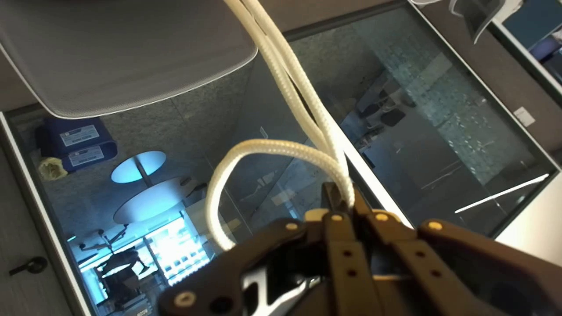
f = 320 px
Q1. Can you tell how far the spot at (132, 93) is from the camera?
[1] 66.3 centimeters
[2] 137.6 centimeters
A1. 1

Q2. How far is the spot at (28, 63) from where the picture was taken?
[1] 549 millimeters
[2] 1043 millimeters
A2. 1

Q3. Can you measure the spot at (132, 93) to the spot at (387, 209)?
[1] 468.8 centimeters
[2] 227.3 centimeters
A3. 2

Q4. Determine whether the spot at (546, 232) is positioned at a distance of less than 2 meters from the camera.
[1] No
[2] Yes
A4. 1

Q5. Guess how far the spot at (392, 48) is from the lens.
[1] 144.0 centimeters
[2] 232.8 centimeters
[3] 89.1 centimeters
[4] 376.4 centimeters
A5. 4

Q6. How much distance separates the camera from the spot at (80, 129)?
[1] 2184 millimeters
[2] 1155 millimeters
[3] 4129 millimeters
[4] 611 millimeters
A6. 1

